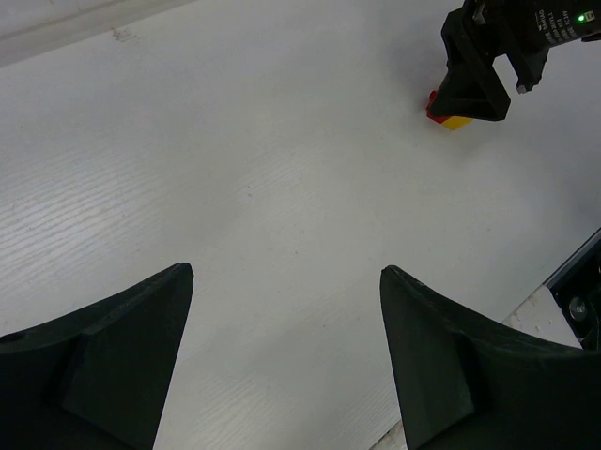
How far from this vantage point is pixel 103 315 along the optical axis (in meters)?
0.092

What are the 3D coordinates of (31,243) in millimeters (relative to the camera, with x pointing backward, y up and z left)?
(-276, -10, 202)

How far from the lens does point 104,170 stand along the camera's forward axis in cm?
29.8

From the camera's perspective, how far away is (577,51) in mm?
503

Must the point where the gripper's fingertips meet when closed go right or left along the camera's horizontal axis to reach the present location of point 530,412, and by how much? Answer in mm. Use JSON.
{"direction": "right", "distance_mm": 41}

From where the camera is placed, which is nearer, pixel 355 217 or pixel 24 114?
pixel 24 114

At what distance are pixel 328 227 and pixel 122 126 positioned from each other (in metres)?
0.202

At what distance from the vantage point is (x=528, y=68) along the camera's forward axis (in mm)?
279

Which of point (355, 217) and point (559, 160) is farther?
point (559, 160)

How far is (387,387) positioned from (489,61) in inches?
11.72

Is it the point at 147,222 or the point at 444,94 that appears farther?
the point at 444,94

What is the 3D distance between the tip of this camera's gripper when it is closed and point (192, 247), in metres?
0.183

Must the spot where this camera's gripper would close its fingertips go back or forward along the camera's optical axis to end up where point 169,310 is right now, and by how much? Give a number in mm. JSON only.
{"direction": "back", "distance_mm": 25}

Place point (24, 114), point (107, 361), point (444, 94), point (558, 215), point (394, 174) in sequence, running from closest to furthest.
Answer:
point (107, 361)
point (24, 114)
point (444, 94)
point (394, 174)
point (558, 215)

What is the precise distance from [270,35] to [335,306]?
10.71 inches

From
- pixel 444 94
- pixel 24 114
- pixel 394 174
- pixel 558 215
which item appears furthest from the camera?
pixel 558 215

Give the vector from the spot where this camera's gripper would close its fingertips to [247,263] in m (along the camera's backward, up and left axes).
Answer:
(-0.176, -0.013, 0.038)

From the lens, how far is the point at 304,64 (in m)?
0.367

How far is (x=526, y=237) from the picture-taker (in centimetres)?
43.1

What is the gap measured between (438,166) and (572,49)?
303 mm

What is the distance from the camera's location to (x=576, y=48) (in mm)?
503

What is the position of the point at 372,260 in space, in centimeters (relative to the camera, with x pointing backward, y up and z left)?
(-36.4, -2.9, -7.5)

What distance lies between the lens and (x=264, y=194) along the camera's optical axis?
1.109ft

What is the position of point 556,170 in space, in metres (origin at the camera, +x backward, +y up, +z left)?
(-0.461, 0.077, -0.330)

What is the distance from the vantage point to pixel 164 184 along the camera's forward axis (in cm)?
31.2

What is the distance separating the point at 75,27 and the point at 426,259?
1.257 feet

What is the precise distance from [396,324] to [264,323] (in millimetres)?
217
